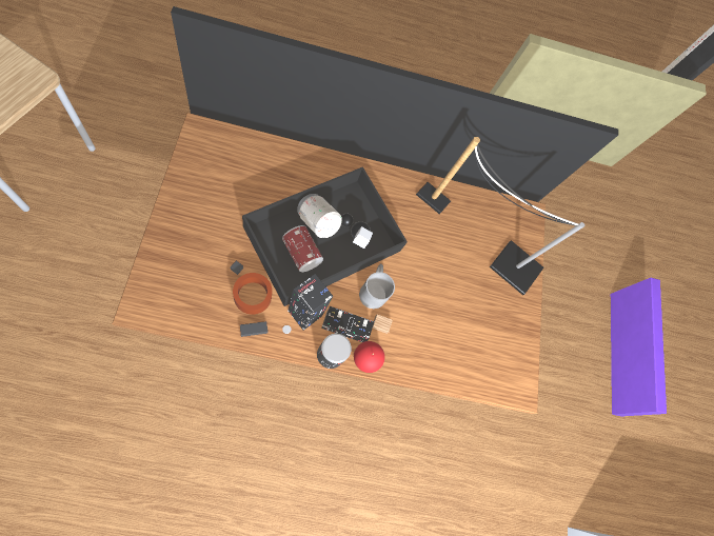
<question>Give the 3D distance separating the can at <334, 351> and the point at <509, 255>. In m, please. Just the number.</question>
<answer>0.64</answer>
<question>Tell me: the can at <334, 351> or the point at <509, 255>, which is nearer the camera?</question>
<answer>can at <334, 351></answer>
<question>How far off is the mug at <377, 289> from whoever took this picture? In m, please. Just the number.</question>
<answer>1.39</answer>
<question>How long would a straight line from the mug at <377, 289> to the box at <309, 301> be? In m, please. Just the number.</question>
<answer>0.31</answer>
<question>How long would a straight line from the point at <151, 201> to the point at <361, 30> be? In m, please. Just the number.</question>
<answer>1.48</answer>
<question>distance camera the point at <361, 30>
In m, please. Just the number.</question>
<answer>2.69</answer>
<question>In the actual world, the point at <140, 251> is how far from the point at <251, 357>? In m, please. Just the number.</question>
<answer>0.84</answer>
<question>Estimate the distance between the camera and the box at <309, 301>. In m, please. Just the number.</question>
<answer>1.13</answer>
